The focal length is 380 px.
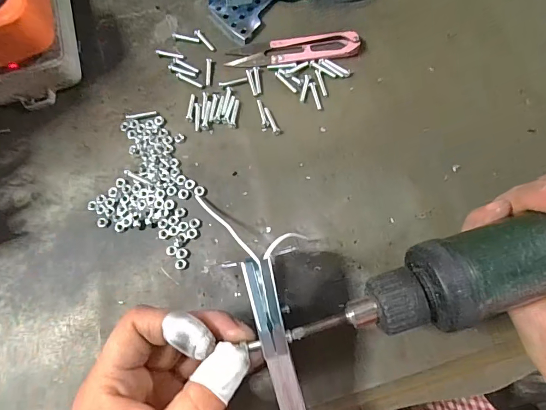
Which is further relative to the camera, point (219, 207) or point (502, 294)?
point (219, 207)

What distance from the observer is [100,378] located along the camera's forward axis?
0.566 ft

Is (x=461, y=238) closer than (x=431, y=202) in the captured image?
Yes

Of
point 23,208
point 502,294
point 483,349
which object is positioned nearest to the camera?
point 502,294

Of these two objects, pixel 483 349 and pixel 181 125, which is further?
pixel 181 125

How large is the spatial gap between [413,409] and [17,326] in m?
0.32

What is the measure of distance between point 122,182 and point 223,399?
0.17 m

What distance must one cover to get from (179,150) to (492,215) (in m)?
0.20

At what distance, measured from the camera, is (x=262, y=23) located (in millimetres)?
310

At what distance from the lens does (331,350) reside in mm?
238

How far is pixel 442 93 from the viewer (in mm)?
285

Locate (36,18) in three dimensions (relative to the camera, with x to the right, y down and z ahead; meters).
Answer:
(-0.155, -0.123, 0.252)

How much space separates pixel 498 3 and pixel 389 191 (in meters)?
0.19

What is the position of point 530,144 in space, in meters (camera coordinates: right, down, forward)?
(0.182, -0.043, 0.271)

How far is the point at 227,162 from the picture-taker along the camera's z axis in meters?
0.28

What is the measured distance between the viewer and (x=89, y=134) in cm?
29.0

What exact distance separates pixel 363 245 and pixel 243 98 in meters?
0.14

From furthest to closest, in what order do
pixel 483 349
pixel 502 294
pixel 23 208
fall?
1. pixel 23 208
2. pixel 483 349
3. pixel 502 294

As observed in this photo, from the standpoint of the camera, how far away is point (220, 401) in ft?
0.55

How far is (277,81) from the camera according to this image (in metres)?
0.29

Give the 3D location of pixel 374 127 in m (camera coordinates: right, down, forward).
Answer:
(0.074, -0.056, 0.279)

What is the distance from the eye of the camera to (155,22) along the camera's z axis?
1.041ft

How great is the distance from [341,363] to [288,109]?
17.9 cm
